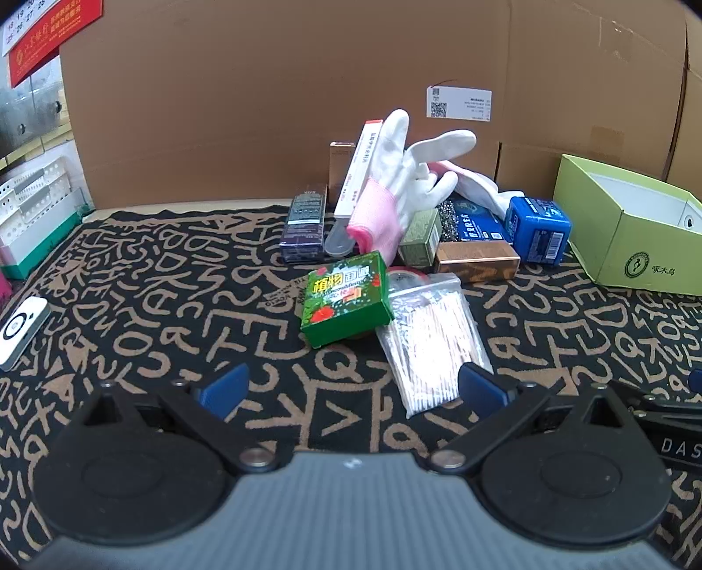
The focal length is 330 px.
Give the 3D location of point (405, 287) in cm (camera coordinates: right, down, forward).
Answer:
(3.9, 0.3, 24.4)

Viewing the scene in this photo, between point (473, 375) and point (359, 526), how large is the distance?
0.259 feet

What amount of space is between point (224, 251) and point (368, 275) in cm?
17.5

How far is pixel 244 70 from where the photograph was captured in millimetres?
319

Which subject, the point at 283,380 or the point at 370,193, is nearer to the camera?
the point at 283,380

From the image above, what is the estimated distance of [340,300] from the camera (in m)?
0.218

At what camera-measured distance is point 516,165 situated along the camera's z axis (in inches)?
14.59

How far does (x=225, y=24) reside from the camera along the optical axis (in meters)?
0.278

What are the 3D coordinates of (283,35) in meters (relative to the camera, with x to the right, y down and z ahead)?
(-0.080, -0.286, 0.290)

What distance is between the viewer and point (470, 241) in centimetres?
28.7

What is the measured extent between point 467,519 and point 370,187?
0.761 ft

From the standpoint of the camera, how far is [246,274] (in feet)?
0.936

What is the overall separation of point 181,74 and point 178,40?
50mm

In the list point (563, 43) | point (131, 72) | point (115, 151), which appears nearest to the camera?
point (563, 43)

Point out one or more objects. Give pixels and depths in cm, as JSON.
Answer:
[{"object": "squat blue box", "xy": [537, 228], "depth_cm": 27.2}, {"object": "dark purple box", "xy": [303, 223], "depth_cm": 31.5}, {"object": "olive box", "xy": [420, 236], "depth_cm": 25.5}, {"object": "corrugated cardboard wall", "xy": [263, 109], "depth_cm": 35.2}, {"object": "copper-toned box", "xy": [475, 260], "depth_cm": 26.4}, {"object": "glossy green carton", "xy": [346, 302], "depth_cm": 21.3}]

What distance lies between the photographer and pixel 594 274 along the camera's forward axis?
0.888 ft

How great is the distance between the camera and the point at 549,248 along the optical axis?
281mm

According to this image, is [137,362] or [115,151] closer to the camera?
[137,362]
